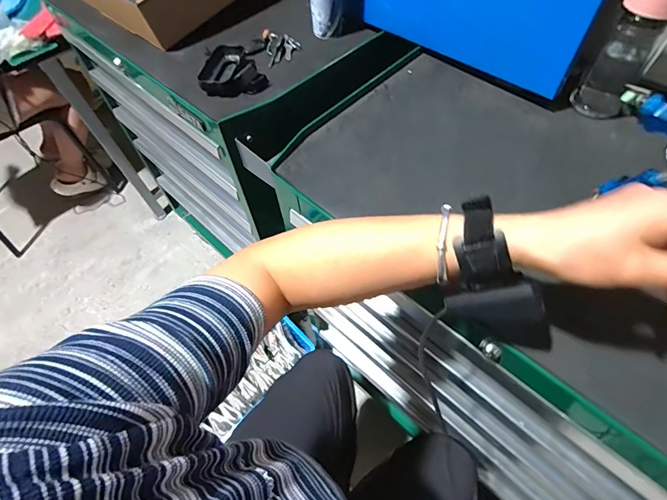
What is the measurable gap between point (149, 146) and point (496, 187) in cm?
107.6

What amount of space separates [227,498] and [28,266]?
6.059 ft

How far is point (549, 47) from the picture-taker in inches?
25.59

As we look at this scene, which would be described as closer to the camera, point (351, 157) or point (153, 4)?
point (351, 157)

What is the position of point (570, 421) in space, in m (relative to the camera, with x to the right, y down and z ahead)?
(0.227, 0.164, 0.355)

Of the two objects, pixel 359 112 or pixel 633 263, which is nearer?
pixel 633 263

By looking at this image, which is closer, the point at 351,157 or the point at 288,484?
the point at 288,484

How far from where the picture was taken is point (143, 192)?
1.56 metres

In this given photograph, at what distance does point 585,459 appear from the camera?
413 millimetres

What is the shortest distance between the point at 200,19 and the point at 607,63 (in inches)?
26.07

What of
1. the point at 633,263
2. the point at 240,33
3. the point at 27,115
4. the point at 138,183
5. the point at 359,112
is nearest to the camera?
the point at 633,263

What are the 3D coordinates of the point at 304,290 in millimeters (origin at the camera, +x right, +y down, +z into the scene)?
(-24, 34, 306)

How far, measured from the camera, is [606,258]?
0.23 metres

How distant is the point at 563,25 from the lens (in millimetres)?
630

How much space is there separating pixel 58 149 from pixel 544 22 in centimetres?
189.7

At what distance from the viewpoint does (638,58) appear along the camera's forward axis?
0.47 meters

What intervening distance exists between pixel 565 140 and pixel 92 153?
6.301 feet

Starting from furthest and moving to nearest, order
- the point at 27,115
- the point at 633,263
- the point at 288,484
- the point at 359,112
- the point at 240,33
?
the point at 27,115, the point at 240,33, the point at 359,112, the point at 288,484, the point at 633,263

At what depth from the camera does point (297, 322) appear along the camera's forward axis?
1.26m

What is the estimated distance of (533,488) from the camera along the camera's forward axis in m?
0.57

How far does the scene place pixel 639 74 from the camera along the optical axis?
47.4 centimetres

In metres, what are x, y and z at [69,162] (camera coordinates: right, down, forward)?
(-1.236, -0.408, 1.730)

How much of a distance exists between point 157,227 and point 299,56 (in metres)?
1.22
